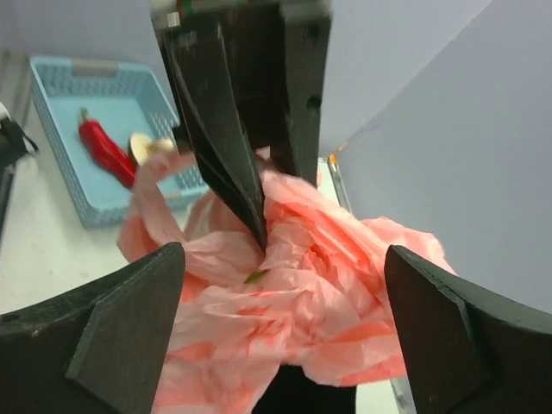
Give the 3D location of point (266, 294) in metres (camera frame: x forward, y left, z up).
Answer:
(0.130, 0.003, -0.030)

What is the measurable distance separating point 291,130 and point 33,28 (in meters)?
0.70

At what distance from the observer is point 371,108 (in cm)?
96.9

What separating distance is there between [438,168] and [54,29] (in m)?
0.80

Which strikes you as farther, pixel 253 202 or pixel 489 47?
pixel 489 47

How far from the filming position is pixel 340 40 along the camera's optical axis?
30.33 inches

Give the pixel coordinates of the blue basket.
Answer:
[130, 95]

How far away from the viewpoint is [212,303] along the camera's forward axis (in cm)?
14.6

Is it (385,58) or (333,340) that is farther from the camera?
(385,58)

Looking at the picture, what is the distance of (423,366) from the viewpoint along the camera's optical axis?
10.6 cm

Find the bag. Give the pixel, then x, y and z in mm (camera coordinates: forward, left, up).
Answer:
[316,285], at (138, -15, -29)

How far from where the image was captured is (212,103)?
15.8 centimetres

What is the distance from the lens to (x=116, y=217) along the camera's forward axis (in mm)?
611

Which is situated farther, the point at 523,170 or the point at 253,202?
the point at 523,170

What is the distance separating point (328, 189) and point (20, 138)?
70.6cm

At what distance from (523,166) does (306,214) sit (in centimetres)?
67.2

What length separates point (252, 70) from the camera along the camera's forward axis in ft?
0.57

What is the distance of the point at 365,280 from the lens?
0.14 metres

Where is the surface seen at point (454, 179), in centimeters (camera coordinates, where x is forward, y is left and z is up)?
(77.5, -37.9, 5.8)
